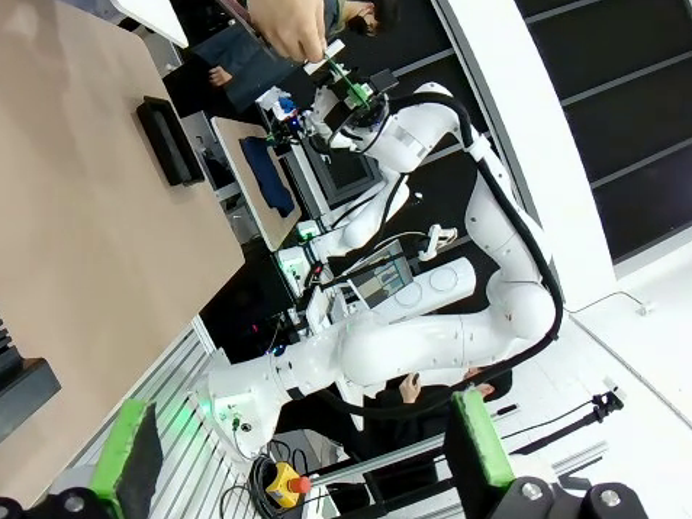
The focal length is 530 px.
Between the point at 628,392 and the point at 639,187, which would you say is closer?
the point at 628,392

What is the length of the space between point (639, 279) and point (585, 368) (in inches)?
58.42

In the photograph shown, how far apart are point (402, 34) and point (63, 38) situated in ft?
14.504

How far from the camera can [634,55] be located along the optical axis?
4.504m

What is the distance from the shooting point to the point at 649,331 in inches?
153.41

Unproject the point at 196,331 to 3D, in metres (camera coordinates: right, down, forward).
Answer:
(-0.330, 0.160, 1.126)

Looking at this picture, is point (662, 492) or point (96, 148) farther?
point (662, 492)

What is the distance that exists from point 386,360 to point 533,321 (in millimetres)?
295

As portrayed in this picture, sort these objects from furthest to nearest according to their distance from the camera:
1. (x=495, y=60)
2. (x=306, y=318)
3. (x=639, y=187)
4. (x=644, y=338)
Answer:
1. (x=639, y=187)
2. (x=495, y=60)
3. (x=644, y=338)
4. (x=306, y=318)

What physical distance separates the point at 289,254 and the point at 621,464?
94.33 inches

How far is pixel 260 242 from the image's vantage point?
81.03 inches

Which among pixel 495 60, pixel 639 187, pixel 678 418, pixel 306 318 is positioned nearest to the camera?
pixel 306 318

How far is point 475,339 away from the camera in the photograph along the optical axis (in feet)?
3.302

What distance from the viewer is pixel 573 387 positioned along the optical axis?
3.817 metres

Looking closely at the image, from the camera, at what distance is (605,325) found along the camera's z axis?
171.45 inches

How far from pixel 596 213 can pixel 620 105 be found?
114.8 centimetres

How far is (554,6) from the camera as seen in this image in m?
4.403

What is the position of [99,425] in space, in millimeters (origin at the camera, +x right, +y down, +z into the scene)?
(-242, 165, 462)

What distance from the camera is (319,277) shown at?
2405 millimetres

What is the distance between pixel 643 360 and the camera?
3.608 m

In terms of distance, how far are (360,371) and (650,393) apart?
3159 mm

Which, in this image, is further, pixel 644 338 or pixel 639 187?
pixel 639 187

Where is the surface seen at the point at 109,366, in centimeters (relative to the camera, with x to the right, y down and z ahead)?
(-25.7, 11.7, 52.6)
